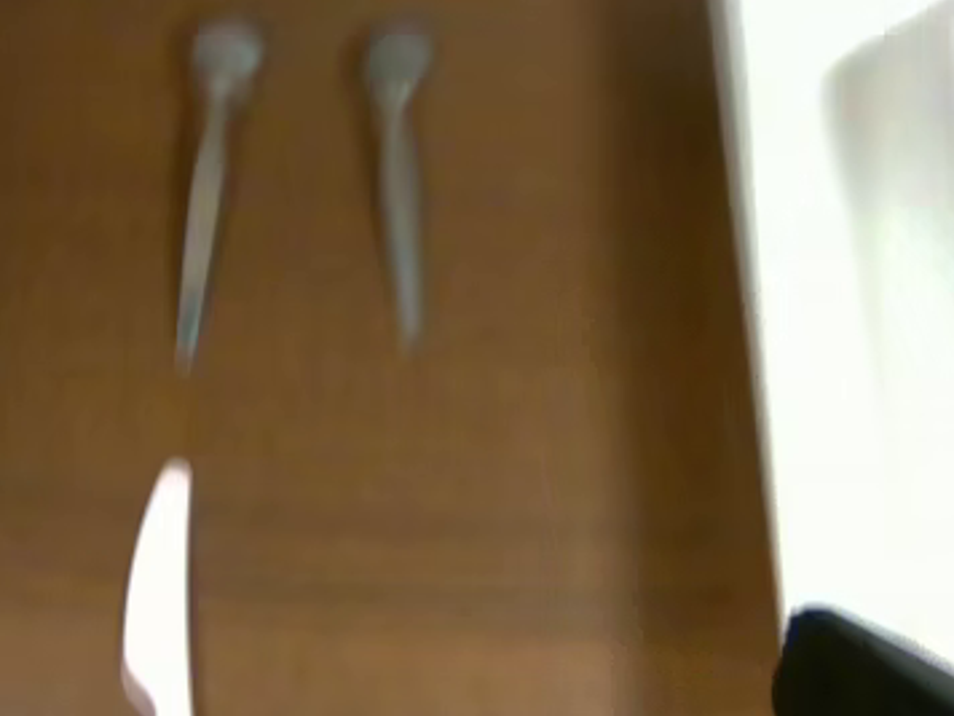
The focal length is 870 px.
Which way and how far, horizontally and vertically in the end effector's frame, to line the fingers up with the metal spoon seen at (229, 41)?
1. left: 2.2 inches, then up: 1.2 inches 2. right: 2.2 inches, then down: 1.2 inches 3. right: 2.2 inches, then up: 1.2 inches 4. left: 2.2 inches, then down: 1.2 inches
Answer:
1.
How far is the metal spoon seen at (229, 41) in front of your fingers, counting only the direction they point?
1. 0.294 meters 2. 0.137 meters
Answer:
1.
